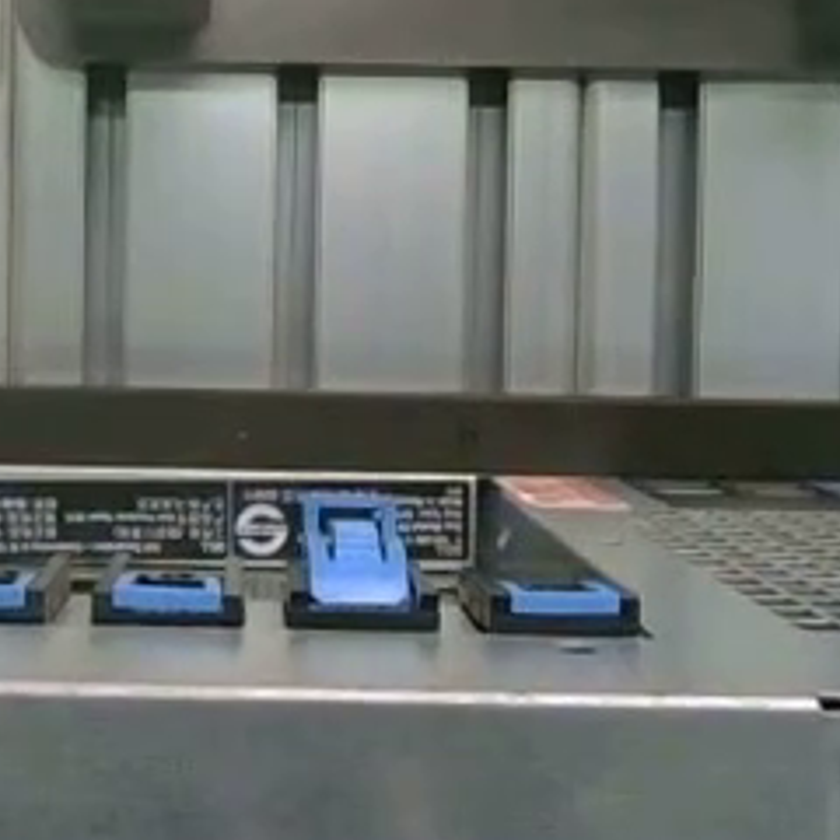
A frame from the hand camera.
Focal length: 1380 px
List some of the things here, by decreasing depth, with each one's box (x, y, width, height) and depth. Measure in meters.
blue and black connector: [284, 494, 154, 140]; 0.149 m
blue and black connector: [462, 570, 182, 67]; 0.142 m

